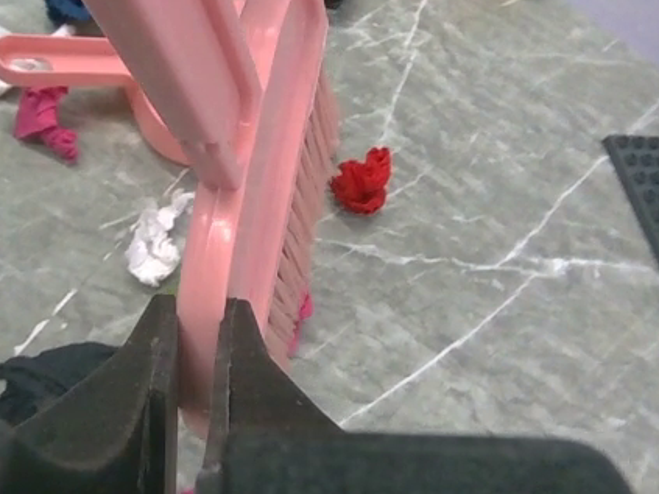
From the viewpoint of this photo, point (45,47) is 34.8 centimetres away.
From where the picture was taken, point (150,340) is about 11.4 centimetres away.
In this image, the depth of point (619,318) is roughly 48.2 centimetres.
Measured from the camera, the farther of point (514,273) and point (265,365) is point (514,273).
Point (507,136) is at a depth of 52.2 centimetres.
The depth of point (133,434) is 7.8 centimetres.
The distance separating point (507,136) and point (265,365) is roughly 45.3 centimetres.
